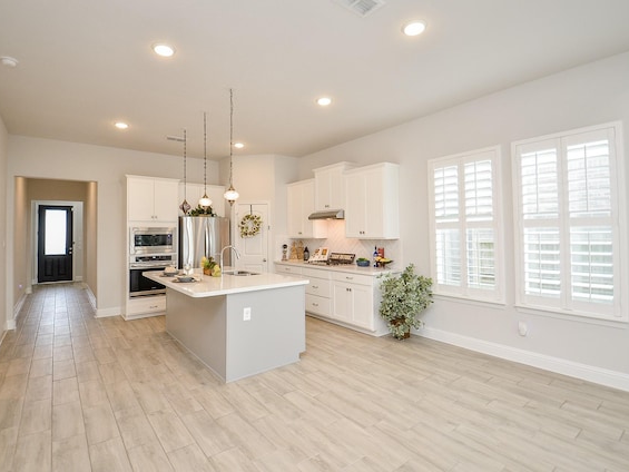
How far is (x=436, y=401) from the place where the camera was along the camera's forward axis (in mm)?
2887

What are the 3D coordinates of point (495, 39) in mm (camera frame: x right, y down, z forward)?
(1457, -1578, 2803)

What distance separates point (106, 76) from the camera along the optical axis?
3.35 m

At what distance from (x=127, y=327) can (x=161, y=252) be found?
1.34m

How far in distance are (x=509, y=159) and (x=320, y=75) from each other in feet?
7.29

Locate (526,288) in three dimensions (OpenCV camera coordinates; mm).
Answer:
(2206, 553, 3643)

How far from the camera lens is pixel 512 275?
12.4ft

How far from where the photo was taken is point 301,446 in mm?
2292

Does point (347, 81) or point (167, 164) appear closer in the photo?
point (347, 81)

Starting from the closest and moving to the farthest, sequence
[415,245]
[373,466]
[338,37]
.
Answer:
1. [373,466]
2. [338,37]
3. [415,245]

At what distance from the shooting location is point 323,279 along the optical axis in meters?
5.39

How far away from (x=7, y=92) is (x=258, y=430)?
431 cm

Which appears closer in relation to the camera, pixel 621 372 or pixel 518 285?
pixel 621 372

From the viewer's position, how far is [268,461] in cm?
214

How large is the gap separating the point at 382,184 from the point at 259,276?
2.11 m

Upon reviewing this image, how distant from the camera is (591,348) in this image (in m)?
3.25

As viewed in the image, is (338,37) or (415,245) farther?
(415,245)

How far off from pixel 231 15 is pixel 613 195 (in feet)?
11.5

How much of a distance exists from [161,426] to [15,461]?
2.75ft

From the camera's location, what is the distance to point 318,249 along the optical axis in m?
6.32

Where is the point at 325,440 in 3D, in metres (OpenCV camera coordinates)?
(0.07, 1.39, 2.36)

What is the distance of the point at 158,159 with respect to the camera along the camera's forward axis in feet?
21.3

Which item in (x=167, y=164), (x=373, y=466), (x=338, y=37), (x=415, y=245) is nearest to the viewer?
(x=373, y=466)
